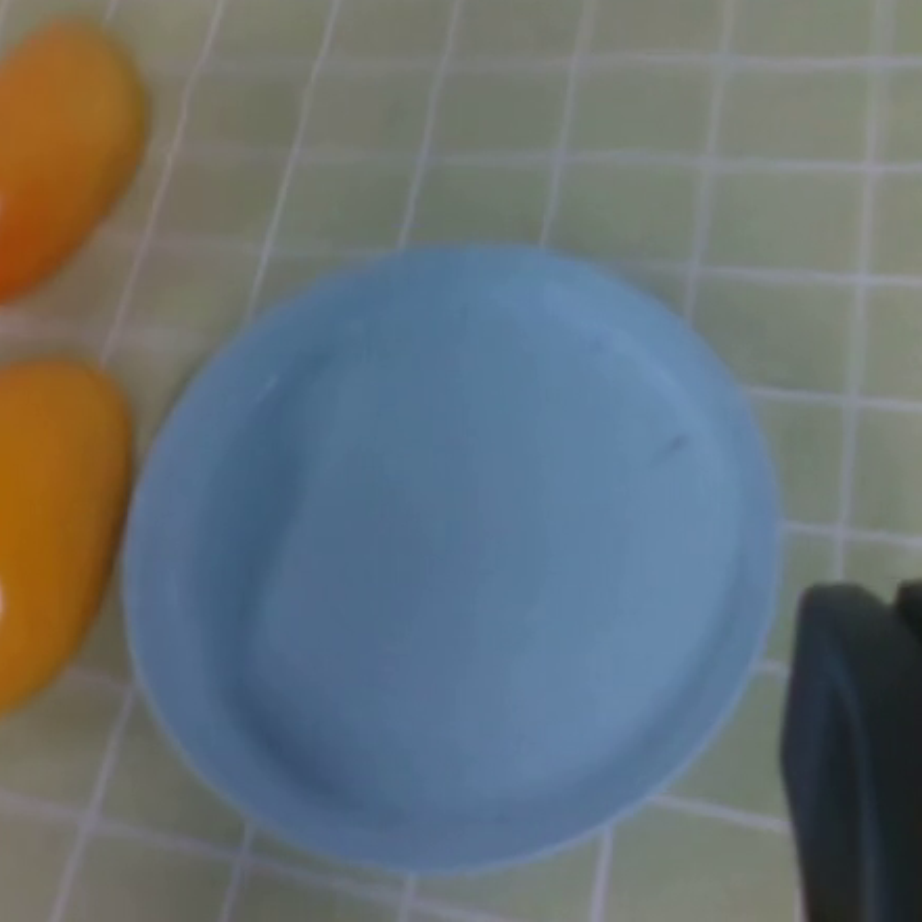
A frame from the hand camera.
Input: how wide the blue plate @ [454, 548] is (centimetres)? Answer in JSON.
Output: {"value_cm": 19.0}
